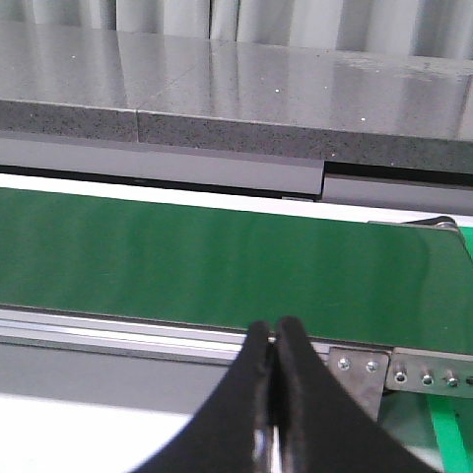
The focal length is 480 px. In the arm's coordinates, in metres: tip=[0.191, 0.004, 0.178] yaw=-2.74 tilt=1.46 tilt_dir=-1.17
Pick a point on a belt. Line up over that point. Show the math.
Belt: pixel (215, 260)
Spot straight below the gripper: below the picture
Error right in the picture ~ -0.042 m
Error up in the picture ~ 0.201 m
Picture right, in the arm's axes = (cos(yaw), sin(yaw)) = (cos(-2.74), sin(-2.74)) = (-0.920, -0.391)
Picture up, in the arm's axes = (-sin(yaw), cos(yaw)) = (0.391, -0.920)
Move = error right * picture right + error up * picture up = -0.042 * (-0.920, -0.391) + 0.201 * (0.391, -0.920) = (0.117, -0.168) m
Goal = tip + move = (0.191, 0.004) + (0.117, -0.168) = (0.308, -0.164) m
Distance to move = sqrt(0.117**2 + (-0.168)**2) = 0.205 m
Lined up already (within 0.02 m)? 0.205 >= 0.02, so no
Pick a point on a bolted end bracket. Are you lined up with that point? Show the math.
Bolted end bracket: pixel (452, 374)
Spot straight below the gripper: below the picture
Error right in the picture ~ 0.098 m
Error up in the picture ~ 0.114 m
Picture right, in the arm's axes = (cos(yaw), sin(yaw)) = (cos(-2.74), sin(-2.74)) = (-0.920, -0.391)
Picture up, in the arm's axes = (-sin(yaw), cos(yaw)) = (0.391, -0.920)
Move = error right * picture right + error up * picture up = 0.098 * (-0.920, -0.391) + 0.114 * (0.391, -0.920) = (-0.046, -0.143) m
Goal = tip + move = (0.191, 0.004) + (-0.046, -0.143) = (0.145, -0.139) m
Distance to move = sqrt((-0.046)**2 + (-0.143)**2) = 0.150 m
Lined up (within 0.02 m)? 0.150 >= 0.02, so no
